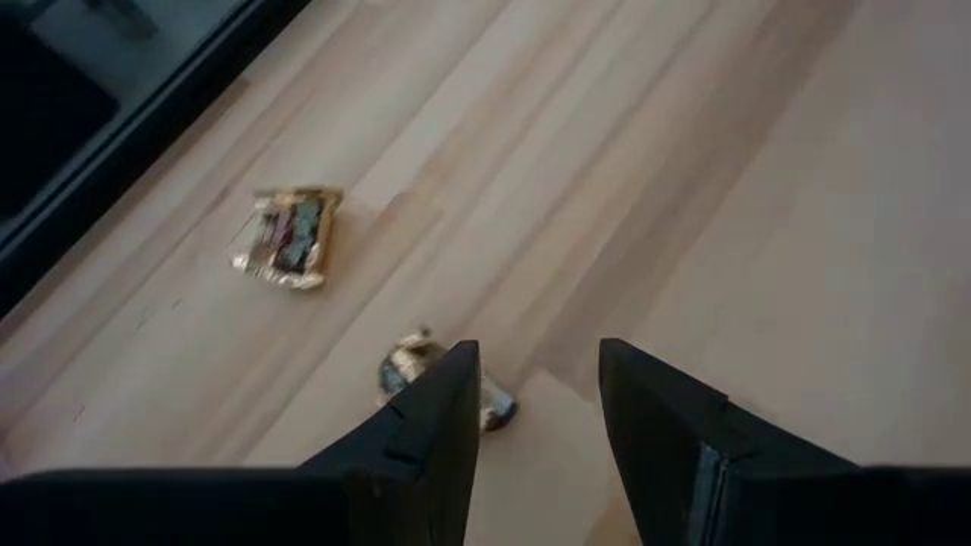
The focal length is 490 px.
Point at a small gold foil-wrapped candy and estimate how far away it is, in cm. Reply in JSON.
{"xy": [284, 258], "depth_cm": 20.0}
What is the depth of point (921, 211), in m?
0.155
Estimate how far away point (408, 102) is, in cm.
24.1
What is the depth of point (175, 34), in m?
0.293
